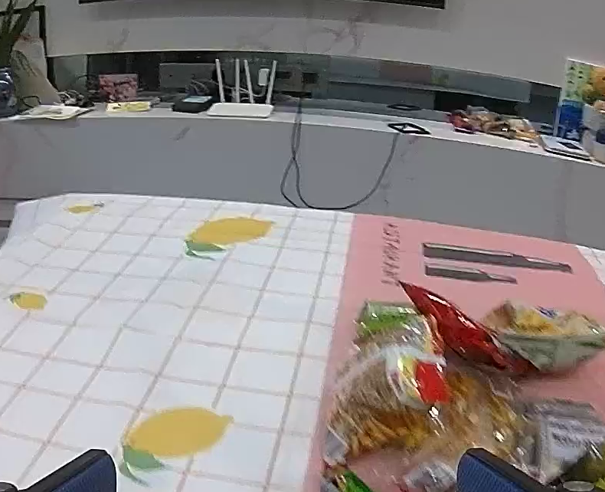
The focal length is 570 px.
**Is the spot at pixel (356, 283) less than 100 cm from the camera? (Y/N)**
Y

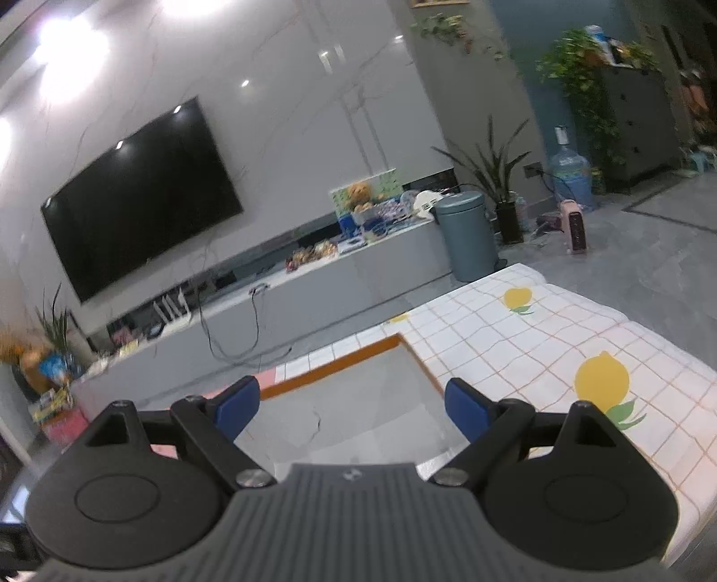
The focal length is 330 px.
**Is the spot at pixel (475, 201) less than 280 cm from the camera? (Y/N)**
Y

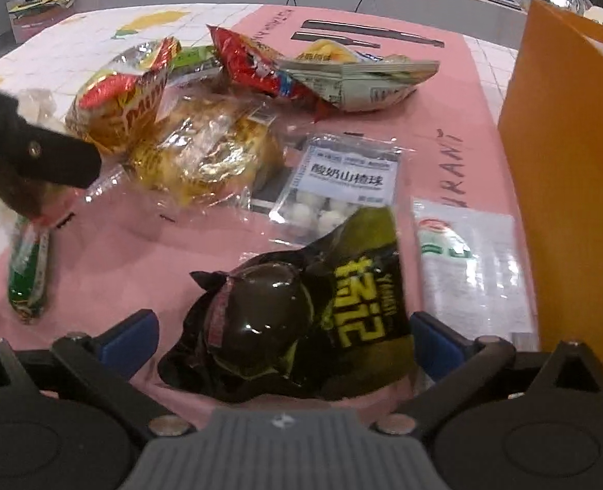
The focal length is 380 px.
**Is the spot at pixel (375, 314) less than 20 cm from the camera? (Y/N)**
Y

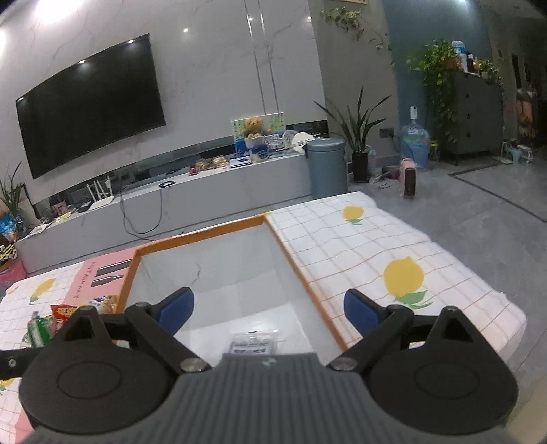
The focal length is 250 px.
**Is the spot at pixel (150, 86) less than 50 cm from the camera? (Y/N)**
N

